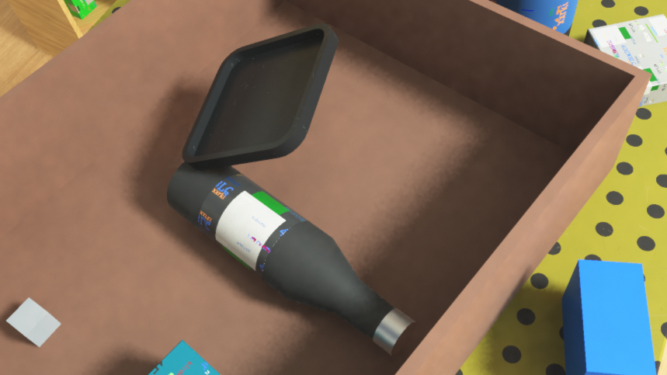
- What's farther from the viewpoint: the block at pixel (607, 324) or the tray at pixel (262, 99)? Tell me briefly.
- Farther: the tray
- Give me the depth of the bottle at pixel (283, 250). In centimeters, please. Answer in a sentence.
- The depth is 51.1 cm.
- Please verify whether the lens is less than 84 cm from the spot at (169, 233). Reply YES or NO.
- YES
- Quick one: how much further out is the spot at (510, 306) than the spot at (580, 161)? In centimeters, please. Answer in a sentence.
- The spot at (510, 306) is 7.4 cm farther back.
